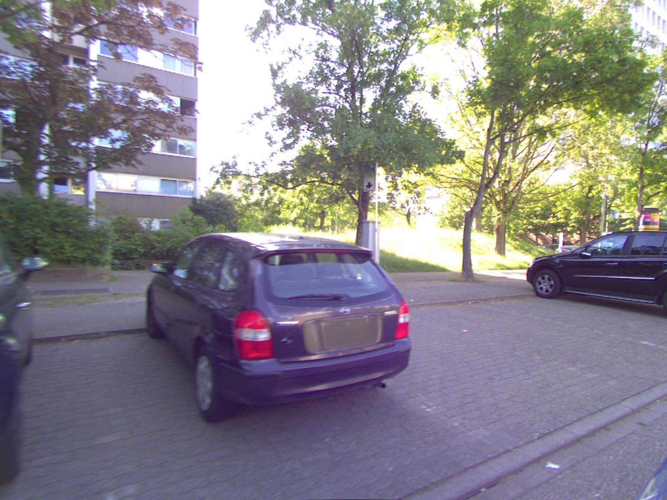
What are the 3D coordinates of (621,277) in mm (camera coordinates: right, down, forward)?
(6288, 581, 8742)

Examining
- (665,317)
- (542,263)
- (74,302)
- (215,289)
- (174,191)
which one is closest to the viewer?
(215,289)

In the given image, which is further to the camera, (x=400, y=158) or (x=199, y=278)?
(x=400, y=158)

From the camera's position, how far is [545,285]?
33.9ft

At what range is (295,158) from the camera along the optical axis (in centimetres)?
1714

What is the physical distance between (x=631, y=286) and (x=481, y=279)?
4.40 metres

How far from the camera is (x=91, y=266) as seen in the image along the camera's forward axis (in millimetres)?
10268

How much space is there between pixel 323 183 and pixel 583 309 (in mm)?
10433

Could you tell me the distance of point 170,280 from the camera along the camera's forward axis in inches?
180

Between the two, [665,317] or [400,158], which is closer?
[665,317]

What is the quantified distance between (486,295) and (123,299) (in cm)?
752

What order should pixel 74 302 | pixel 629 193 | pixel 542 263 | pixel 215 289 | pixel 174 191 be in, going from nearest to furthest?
pixel 215 289, pixel 74 302, pixel 542 263, pixel 629 193, pixel 174 191

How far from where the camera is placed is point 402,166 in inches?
502

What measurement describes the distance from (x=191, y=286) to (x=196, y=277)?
6.0 inches

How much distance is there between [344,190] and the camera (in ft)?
55.4

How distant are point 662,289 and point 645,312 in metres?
0.55

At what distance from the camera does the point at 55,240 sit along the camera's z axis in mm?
10392

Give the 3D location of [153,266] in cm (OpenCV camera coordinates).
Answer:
(-199, 17, 470)

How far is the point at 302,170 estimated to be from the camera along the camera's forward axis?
14.0 metres

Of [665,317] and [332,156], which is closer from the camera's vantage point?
[665,317]

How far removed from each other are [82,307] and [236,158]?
1168cm

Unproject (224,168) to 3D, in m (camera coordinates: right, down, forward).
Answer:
(-4.28, -3.12, 16.49)

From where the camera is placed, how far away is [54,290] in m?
8.49
